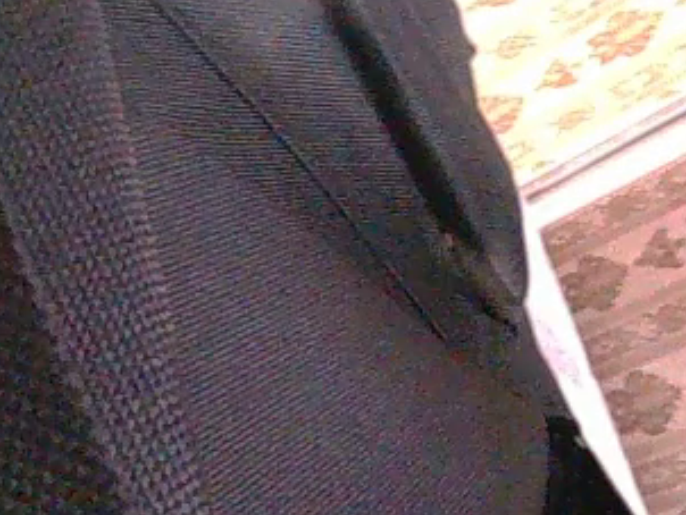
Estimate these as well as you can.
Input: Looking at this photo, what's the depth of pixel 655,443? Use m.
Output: 0.881m from the camera.
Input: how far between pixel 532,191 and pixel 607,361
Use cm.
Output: Straight line: 20.8cm.
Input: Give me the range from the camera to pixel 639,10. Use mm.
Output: Its depth is about 859mm.
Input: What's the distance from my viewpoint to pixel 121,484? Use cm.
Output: I'd say 6.3cm.
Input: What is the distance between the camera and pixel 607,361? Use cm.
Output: The camera is 93.9cm from pixel 607,361.
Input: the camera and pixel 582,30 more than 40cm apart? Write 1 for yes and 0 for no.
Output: 1
